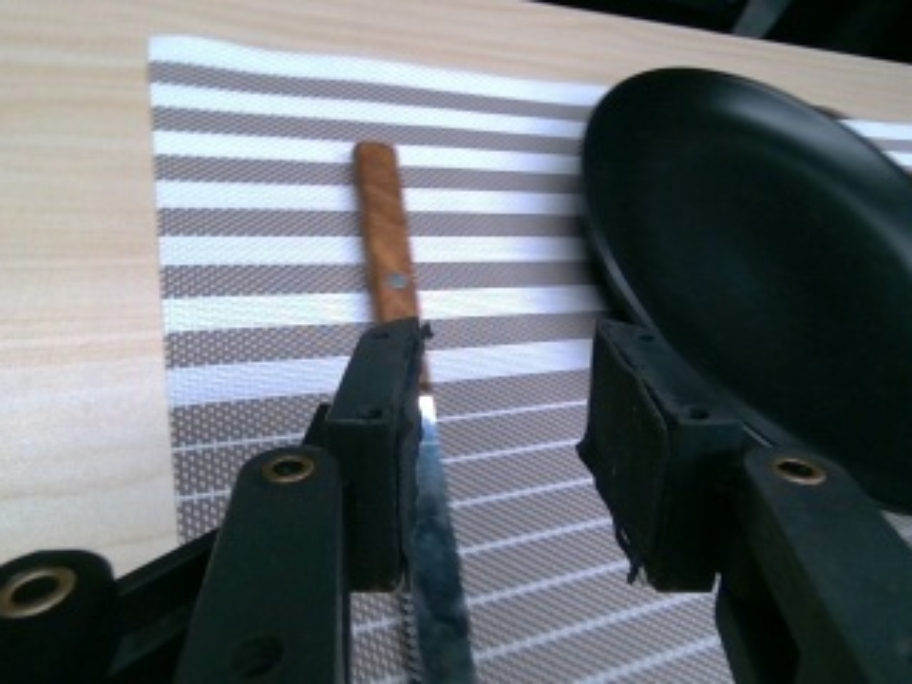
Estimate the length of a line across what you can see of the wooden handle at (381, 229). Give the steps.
True size ≈ 1.7 cm
Endpoints: (359, 233), (407, 226)
Apparent size = √((407 − 359)² + (233 − 226)²) = 49 px
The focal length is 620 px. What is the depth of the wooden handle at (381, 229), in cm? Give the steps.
Distance = focal length × true size ÷ apparent size = 620 × 1.7 ÷ 49 = 21.5 cm
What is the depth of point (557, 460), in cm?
18.8
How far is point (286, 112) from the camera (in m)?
0.227
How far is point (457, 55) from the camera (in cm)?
27.9
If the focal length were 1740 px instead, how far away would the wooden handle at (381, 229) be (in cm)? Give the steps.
Distance = focal length × true size ÷ apparent size = 1740 × 1.7 ÷ 49 = 60.4 cm
